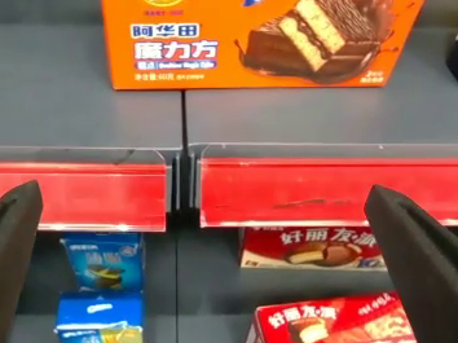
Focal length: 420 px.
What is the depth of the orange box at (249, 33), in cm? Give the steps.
Real size: about 17.9 cm
Opposite edges: (106, 33), (408, 33)
Size in the image = 408 - 106 = 302 px
Distance = focal length * real size / size in the image = 420 * 17.9 / 302 = 24.9 cm
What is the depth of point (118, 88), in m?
0.27
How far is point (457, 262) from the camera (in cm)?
9.2
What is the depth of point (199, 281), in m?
0.65
